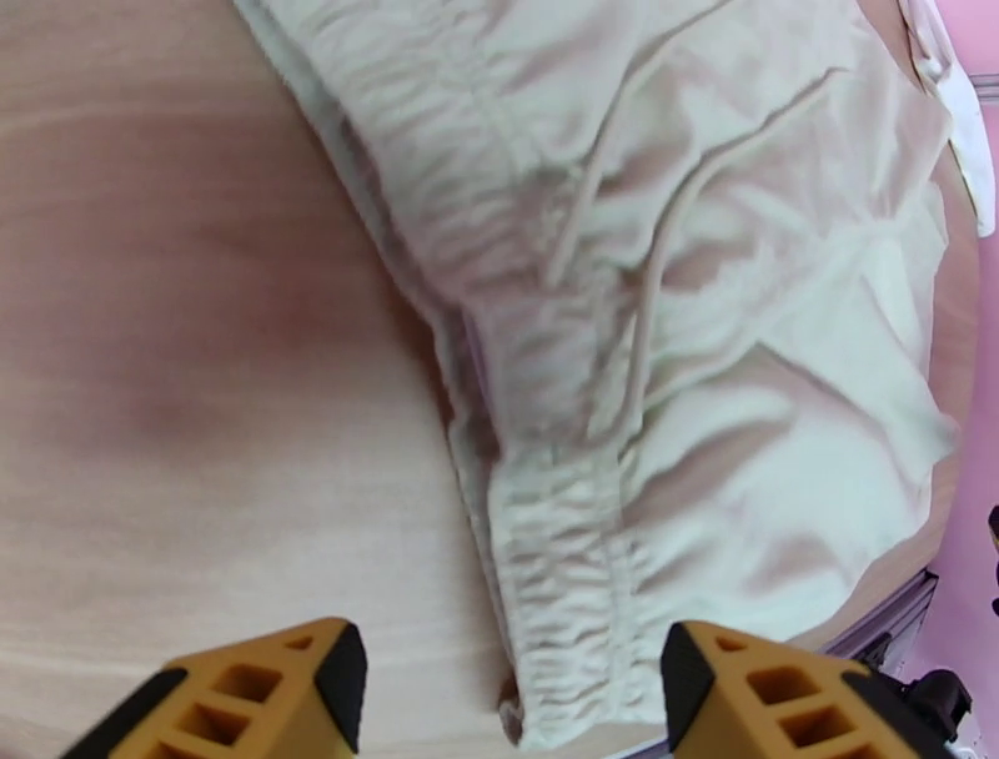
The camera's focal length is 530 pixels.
the thin drawstring @ 743,146 range from camera ... 192 mm
fingers-to-soft cloth @ 657,220 vertical offset, tool frame ... 59 mm up
TCP lateral offset to the soft cloth @ 657,220 ... 48 mm right
the thin drawstring @ 743,146 left or right of hand ... right
Tool tip up/down in camera frame to the thin drawstring @ 743,146 ... up
